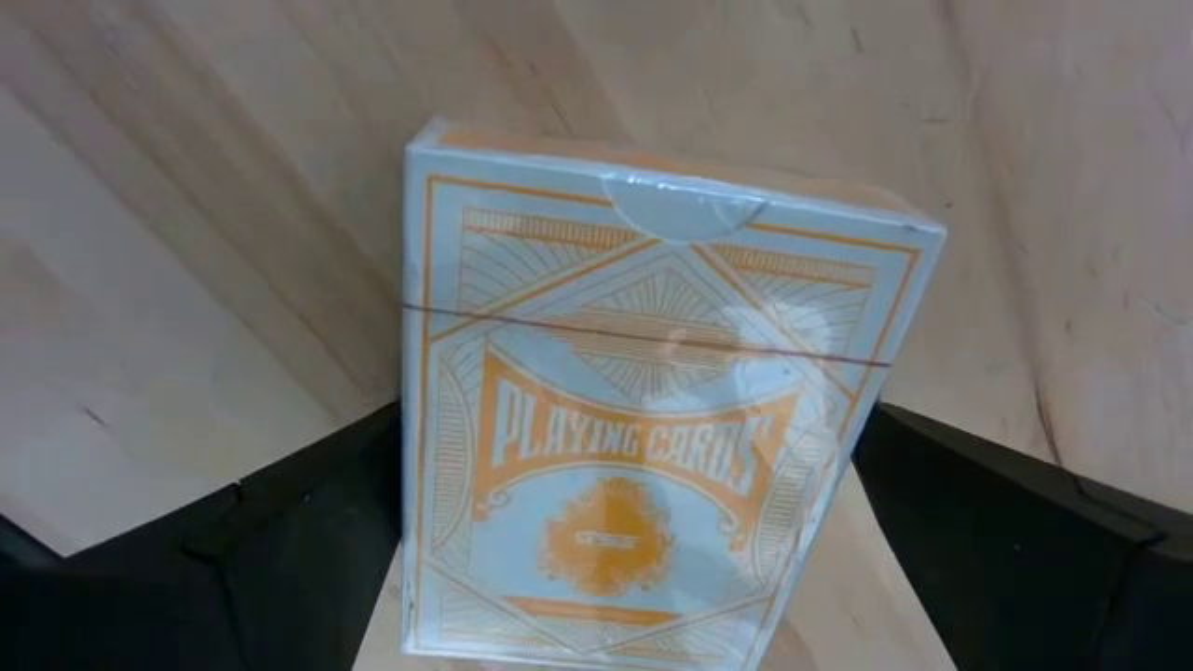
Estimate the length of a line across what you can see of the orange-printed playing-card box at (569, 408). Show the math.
Physical size ~ 6.0 cm
Edges: (405, 385), (850, 449)
Apparent size = sqrt((850 - 405)**2 + (449 - 385)**2) = 450 px
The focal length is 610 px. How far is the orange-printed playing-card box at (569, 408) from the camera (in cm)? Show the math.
Distance from the camera = focal length * physical size / apparent size = 610 * 6.0 / 450 = 8.1 cm
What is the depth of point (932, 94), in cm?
7.9
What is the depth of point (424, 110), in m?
0.08
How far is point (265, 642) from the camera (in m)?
0.06
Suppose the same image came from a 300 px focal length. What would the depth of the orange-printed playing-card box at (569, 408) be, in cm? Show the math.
Distance from the camera = focal length * physical size / apparent size = 300 * 6.0 / 450 = 4.0 cm
